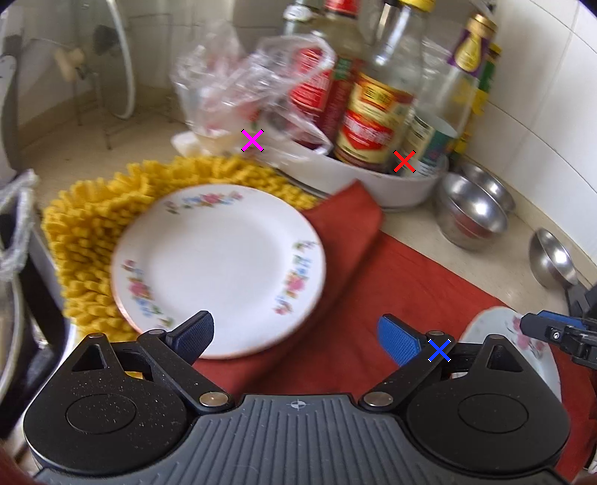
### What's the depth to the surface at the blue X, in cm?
~8.3 cm.

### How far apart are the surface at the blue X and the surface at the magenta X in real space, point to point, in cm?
~27.0 cm.

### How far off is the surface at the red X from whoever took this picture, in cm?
~32.0 cm.

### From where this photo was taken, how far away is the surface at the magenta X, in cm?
~28.3 cm.

